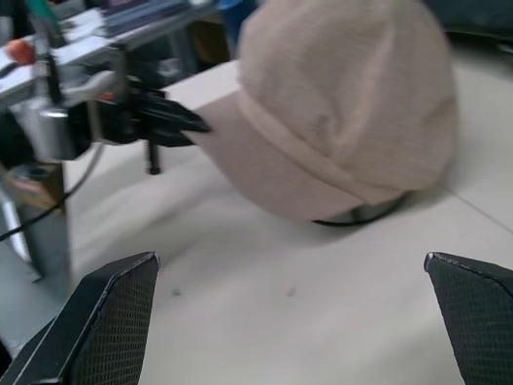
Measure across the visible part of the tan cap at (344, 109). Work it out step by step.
Physical size ~ 21.5 cm
Opposite edges: (199, 109), (456, 109)
Size in the image = 456 - 199 = 257 px
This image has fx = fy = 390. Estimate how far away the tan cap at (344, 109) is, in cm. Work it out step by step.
Distance from the camera = focal length * physical size / size in the image = 390 * 21.5 / 257 = 32.6 cm
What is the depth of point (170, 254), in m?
0.40
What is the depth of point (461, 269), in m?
0.09
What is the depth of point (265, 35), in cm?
29.0
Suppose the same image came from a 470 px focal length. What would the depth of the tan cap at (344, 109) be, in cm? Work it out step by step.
Distance from the camera = focal length * physical size / size in the image = 470 * 21.5 / 257 = 39.3 cm
